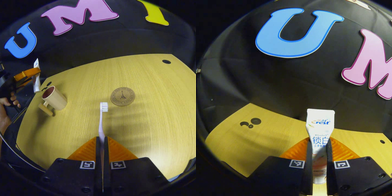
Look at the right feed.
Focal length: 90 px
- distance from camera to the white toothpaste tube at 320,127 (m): 0.12
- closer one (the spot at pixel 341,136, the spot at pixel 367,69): spot at pixel 367,69
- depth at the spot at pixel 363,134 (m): 0.40
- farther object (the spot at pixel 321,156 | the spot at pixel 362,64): spot at pixel 362,64
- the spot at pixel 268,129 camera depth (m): 0.37
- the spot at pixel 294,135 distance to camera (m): 0.37
